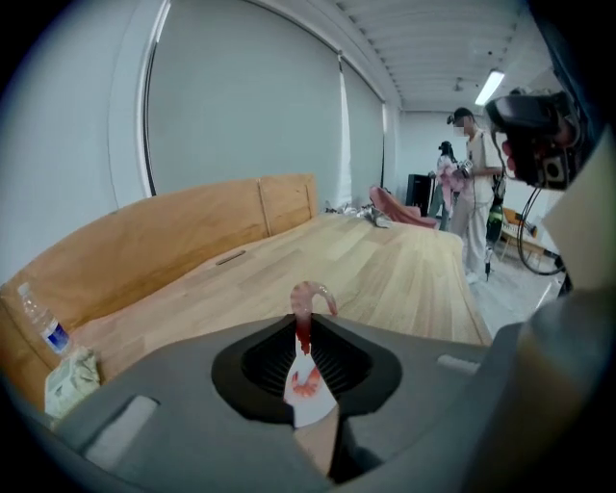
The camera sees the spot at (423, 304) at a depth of 240 millimetres.
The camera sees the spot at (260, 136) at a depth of 754 millimetres.
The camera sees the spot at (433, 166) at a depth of 2528 millimetres.
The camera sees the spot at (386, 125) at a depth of 2333 millimetres.
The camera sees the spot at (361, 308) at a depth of 264 millimetres.
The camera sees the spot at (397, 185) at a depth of 3131 millimetres.
